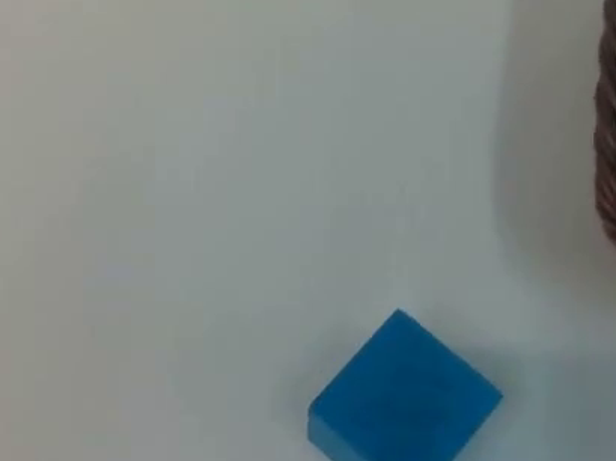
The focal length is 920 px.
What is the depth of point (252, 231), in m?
0.390
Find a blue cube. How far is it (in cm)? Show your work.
Pixel: (405, 404)
Edges: (345, 368), (453, 457)
Apparent size = sqrt((453 - 345)^2 + (457 - 368)^2) = 140 px
Actual size: about 4.8 cm
Depth = focal length * actual size / apparent size = 920 * 4.8 / 140 = 31.5 cm
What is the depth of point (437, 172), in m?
0.404
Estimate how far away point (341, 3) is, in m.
0.431
